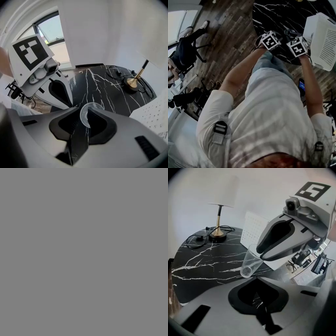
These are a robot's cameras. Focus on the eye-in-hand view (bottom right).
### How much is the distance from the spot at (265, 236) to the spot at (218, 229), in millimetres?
Best guess: 336 millimetres.

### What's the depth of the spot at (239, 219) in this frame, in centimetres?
Somewhere near 53.5 centimetres.

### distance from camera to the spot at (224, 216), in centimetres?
It's about 45.3 centimetres away.

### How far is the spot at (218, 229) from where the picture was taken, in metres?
The camera is 0.289 metres from the spot at (218, 229).

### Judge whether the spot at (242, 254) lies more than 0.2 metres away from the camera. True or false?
true

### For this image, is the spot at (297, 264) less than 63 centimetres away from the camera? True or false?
false

